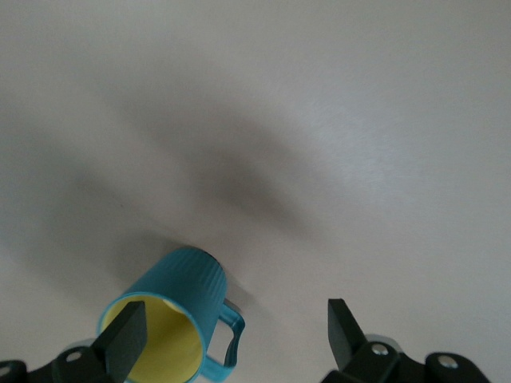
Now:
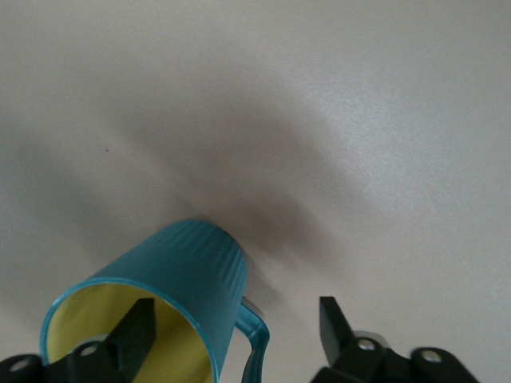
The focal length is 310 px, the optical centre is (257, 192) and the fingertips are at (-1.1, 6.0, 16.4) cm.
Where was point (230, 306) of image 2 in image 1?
[212, 305]
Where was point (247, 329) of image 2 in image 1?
[229, 321]
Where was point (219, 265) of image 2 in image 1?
[206, 279]
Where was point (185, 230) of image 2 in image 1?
[182, 256]
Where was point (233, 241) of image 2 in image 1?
[215, 261]
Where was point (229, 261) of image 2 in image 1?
[211, 275]
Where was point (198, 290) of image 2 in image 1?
[191, 296]
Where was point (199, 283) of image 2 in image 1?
[192, 292]
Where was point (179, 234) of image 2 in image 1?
[178, 261]
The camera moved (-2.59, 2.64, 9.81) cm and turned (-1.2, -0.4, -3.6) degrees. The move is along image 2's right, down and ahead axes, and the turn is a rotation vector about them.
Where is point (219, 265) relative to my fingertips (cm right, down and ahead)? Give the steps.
Match in image 1: (206, 279)
Lens distortion: small
Corrected for the turn = (206, 279) rotated by (1.2, 0.4, 3.6) degrees = (203, 269)
Disparity in x = 203 - 219 = -16 px
Pixels from centre = 203 - 257 = -54 px
Depth = (focal length · move right - pixels from centre · move ahead) / disparity = (310 · (-2.59) - (-54) · 9.81) / (-16) = (-802.9 - (-529.74)) / (-16) = -273.16 / (-16) = 17.1 cm
Right of the camera = (x - centre x) · depth / focal length = (219 - 257) · 17.1 / 310 = -2.1 cm
Down from the camera = (y - centre y) · depth / focal length = (265 - 192) · 17.1 / 310 = 4.0 cm
From the fingertips = (right, down, depth) - fingertips = (-2.1, 4.0, 17.1) - (-1.1, 6.0, 16.4) = (-1.0, -2.0, 0.7) cm
If I closed now, would that point be between the fingertips? no
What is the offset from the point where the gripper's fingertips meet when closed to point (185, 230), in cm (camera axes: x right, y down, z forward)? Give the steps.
Match in image 1: (182, 256)
Lens distortion: small, but the point shifts too little to triangulate reliably
Depth by eye ≈ 19.8 cm
Right of the camera = (x - centre x) · depth / focal length = (185 - 257) · 19.8 / 310 = -4.6 cm
Down from the camera = (y - centre y) · depth / focal length = (230 - 192) · 19.8 / 310 = 2.4 cm
From the fingertips = (right, down, depth) - fingertips = (-4.6, 2.4, 19.8) - (-1.1, 6.0, 16.4) = (-3.5, -3.6, 3.4) cm
If I closed now, would that point be between the fingertips? no
